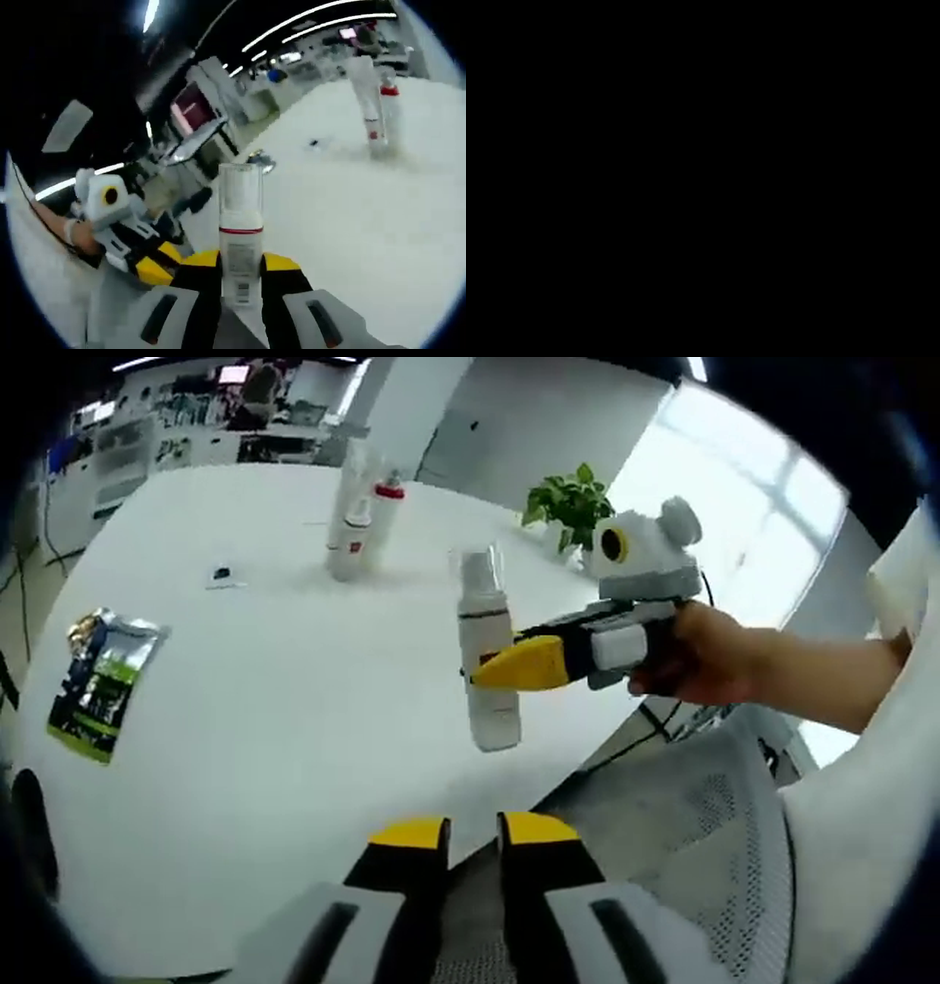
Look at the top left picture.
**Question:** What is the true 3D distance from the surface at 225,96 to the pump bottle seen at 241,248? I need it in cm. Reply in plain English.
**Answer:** Between the surface at 225,96 and the pump bottle seen at 241,248, the distance is 455.0cm.

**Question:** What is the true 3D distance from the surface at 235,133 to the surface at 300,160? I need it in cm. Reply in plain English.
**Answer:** Between the surface at 235,133 and the surface at 300,160, the distance is 196.8cm.

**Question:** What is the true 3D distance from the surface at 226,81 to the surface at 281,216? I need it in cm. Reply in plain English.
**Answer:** Between the surface at 226,81 and the surface at 281,216, the distance is 453.1cm.

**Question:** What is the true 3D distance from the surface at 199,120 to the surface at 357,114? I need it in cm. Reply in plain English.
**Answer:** Between the surface at 199,120 and the surface at 357,114, the distance is 68.4cm.

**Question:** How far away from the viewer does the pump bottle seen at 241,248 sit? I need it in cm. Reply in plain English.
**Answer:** Along the camera's viewing axis, the pump bottle seen at 241,248 is 9.2cm out.

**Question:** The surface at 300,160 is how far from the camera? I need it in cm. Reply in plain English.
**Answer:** The surface at 300,160 is at a depth of 34.5cm.

